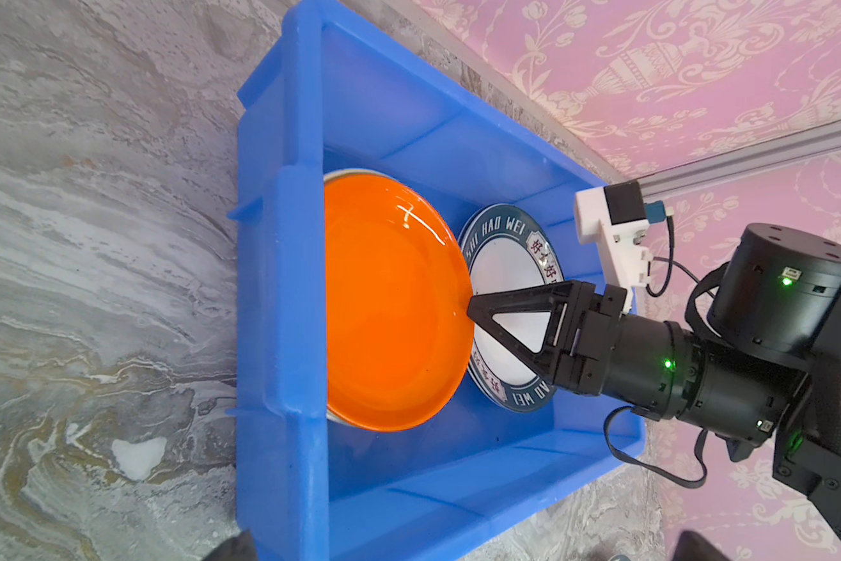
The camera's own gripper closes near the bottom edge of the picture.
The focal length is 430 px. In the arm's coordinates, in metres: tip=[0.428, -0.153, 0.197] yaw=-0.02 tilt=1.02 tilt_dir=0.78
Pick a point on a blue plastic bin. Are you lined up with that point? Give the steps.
Blue plastic bin: at (355, 116)
Where the gripper would land if lowered straight down: (176, 472)
Error right in the picture ≈ 0.056 m
Error up in the picture ≈ 0.186 m
Picture right, in the arm's axes = (cos(yaw), sin(yaw)) = (cos(-0.02), sin(-0.02)) = (1.000, -0.020)
Picture up, in the arm's axes = (-sin(yaw), cos(yaw)) = (0.020, 1.000)
Move = error right * picture right + error up * picture up = 0.056 * (1.000, -0.020) + 0.186 * (0.020, 1.000) = (0.060, 0.185) m
Target = tip + move = (0.428, -0.153) + (0.060, 0.185) = (0.488, 0.032) m
Length of the move = sqrt(0.060^2 + 0.185^2) = 0.194 m
Lined up (within 0.02 m)? 0.194 >= 0.02, so no
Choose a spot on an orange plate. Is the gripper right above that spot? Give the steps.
Orange plate: at (398, 270)
Where the gripper would land if lowered straight down: (176, 472)
Error right in the picture ≈ 0.107 m
Error up in the picture ≈ 0.112 m
Picture right, in the arm's axes = (cos(yaw), sin(yaw)) = (cos(-0.02), sin(-0.02)) = (1.000, -0.020)
Picture up, in the arm's axes = (-sin(yaw), cos(yaw)) = (0.020, 1.000)
Move = error right * picture right + error up * picture up = 0.107 * (1.000, -0.020) + 0.112 * (0.020, 1.000) = (0.109, 0.110) m
Target = tip + move = (0.428, -0.153) + (0.109, 0.110) = (0.537, -0.043) m
Length of the move = sqrt(0.109^2 + 0.110^2) = 0.155 m
Lined up (within 0.02 m)? 0.155 >= 0.02, so no
